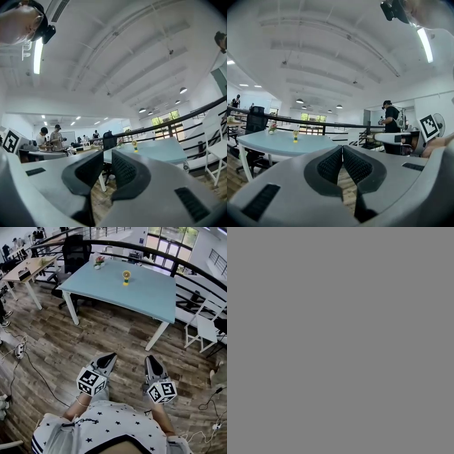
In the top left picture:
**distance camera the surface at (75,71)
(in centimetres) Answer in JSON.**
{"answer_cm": 196.3}

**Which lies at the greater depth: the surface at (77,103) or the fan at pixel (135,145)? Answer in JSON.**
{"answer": "surface at (77,103)"}

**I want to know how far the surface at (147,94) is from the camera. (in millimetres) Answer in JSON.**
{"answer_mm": 5111}

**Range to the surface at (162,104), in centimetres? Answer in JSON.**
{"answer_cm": 534.6}

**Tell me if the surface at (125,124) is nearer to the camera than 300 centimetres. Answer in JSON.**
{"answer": false}

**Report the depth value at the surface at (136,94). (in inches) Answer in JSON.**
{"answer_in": 190.6}

